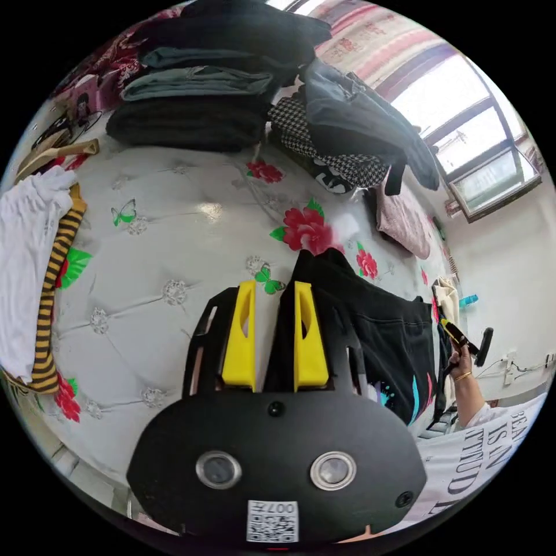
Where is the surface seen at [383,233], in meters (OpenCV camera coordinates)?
(0.374, -0.176, 0.504)

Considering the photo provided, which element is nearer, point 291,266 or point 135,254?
point 135,254

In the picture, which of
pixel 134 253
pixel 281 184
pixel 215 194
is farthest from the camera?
pixel 281 184

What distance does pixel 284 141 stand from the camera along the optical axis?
1.118 ft

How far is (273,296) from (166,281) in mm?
165

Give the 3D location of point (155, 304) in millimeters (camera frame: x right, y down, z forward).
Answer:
(-171, 30, 184)

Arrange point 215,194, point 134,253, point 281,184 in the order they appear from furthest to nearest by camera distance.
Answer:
1. point 281,184
2. point 215,194
3. point 134,253

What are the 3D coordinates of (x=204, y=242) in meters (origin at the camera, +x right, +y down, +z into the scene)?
(-0.119, -0.062, 0.236)

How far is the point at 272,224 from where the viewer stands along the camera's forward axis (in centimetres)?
30.0

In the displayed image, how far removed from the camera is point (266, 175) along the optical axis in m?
0.334

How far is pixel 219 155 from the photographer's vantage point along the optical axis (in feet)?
0.961

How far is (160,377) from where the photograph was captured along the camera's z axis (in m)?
0.161

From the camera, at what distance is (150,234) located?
199mm

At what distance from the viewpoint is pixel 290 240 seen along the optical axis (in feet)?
1.012

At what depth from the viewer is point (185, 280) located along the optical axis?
211mm

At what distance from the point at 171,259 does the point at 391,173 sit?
482mm

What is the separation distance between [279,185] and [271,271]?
0.218 metres

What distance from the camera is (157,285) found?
0.628 ft

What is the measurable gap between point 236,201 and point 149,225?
160 millimetres

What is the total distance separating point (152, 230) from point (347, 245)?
41.4 cm

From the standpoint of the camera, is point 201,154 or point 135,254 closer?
point 135,254

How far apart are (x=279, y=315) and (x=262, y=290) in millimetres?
48

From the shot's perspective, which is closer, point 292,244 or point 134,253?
point 134,253
